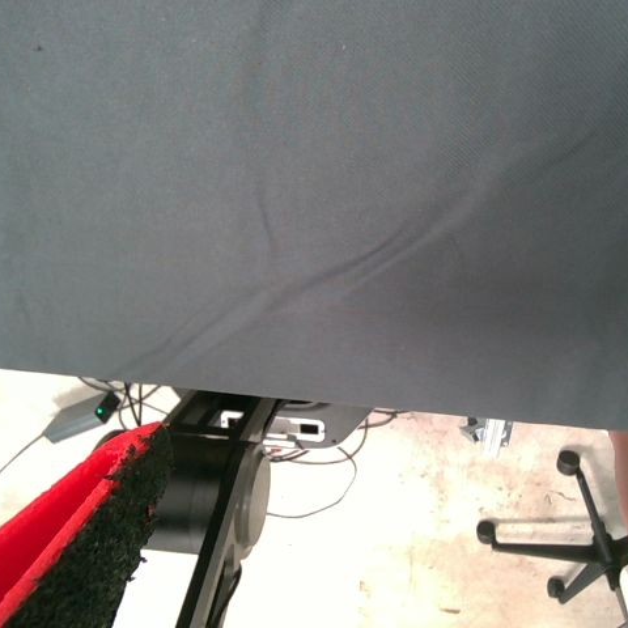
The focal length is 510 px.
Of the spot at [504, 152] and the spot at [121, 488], the spot at [121, 488] is higher.
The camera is 19cm above the table.
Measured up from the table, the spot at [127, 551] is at 15cm.
